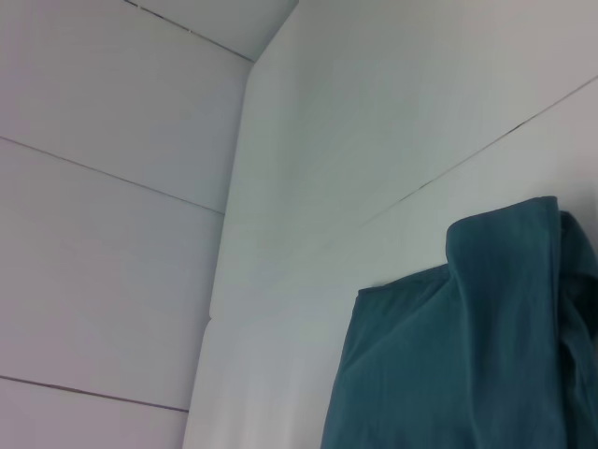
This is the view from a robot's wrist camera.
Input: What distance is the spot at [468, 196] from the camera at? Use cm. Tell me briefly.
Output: 48.4 cm, roughly.
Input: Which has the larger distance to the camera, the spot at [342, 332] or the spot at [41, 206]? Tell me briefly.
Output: The spot at [41, 206].
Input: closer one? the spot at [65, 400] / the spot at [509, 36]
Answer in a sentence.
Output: The spot at [509, 36] is the nearer one.
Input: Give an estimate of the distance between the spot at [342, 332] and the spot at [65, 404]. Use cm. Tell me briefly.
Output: About 51.3 cm, straight-line.
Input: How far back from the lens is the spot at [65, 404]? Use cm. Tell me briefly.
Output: Maybe 87.1 cm.
